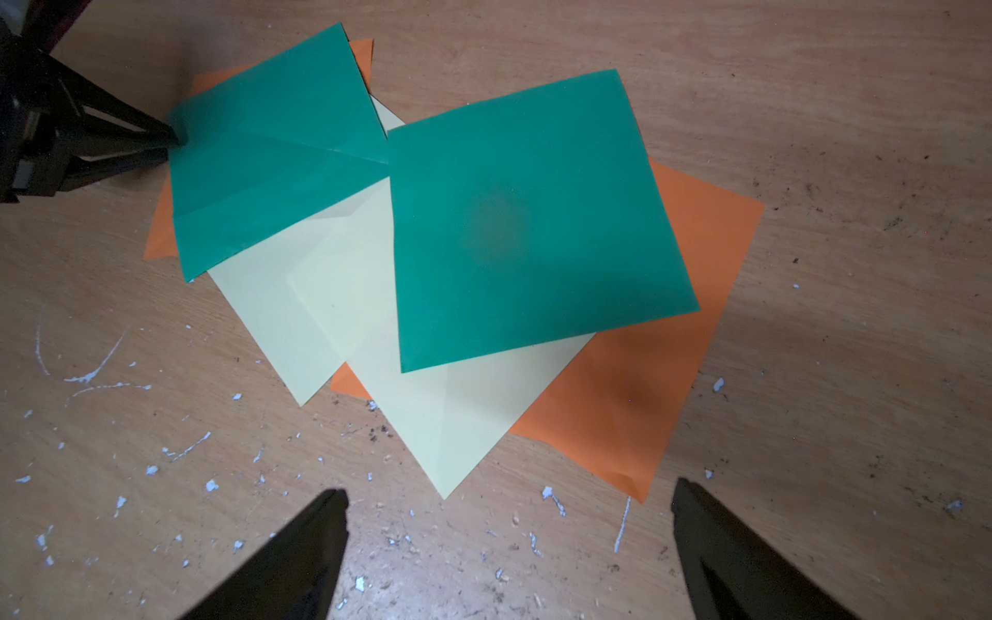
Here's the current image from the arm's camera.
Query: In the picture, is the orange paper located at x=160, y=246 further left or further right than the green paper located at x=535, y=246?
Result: Left
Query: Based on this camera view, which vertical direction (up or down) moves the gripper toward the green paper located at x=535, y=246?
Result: Up
